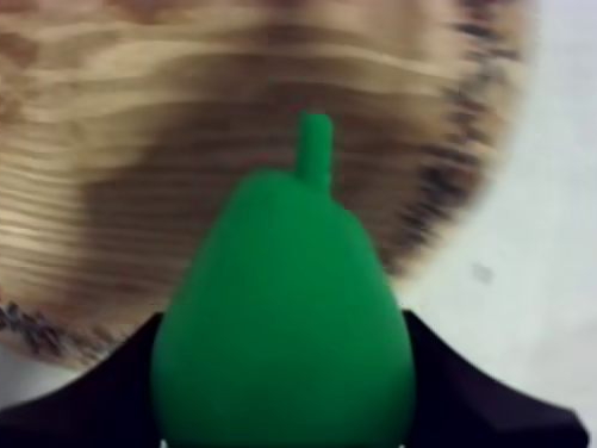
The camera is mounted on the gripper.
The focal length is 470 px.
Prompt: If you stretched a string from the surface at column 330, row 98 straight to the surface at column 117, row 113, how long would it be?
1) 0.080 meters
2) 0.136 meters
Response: 1

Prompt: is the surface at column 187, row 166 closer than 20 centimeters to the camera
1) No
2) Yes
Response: 2

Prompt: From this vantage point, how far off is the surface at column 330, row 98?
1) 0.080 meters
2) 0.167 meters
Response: 2

